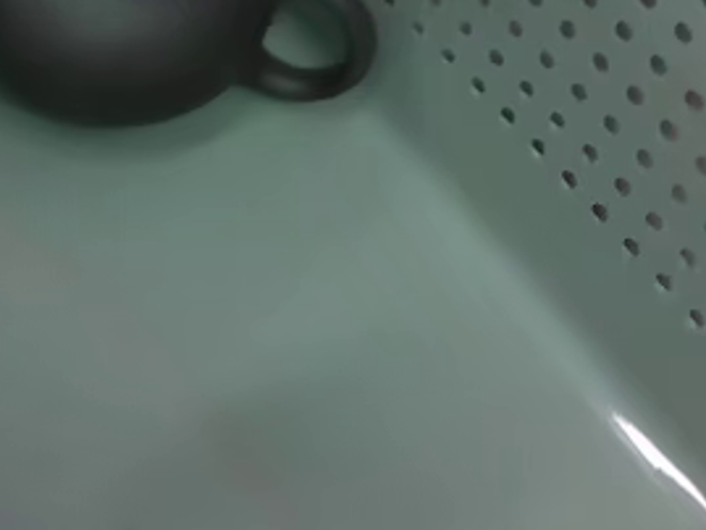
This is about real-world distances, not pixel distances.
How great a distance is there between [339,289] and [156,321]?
4.6 cm

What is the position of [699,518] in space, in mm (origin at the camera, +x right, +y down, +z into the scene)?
(77, 56, 375)

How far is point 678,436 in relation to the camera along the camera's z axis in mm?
378

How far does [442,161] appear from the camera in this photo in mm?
396

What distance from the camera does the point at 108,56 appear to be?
34.7cm

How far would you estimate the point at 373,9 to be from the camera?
38.8 cm

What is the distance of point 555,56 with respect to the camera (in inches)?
13.90

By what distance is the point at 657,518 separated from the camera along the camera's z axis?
371 mm

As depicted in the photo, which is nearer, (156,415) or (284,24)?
(156,415)

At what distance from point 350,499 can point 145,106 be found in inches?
3.94

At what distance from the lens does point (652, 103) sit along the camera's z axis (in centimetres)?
34.0

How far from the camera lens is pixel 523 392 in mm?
377

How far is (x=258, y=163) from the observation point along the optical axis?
1.268 ft

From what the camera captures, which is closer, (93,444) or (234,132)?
(93,444)

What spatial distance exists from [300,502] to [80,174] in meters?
0.09

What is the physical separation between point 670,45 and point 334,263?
95 mm

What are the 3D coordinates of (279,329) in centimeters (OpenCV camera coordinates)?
(-1.7, 1.5, 36.4)

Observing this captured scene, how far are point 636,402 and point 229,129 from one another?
0.12m

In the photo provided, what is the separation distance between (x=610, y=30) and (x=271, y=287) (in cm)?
9.5

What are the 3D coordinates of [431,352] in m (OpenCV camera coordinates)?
(0.018, 0.020, 0.375)
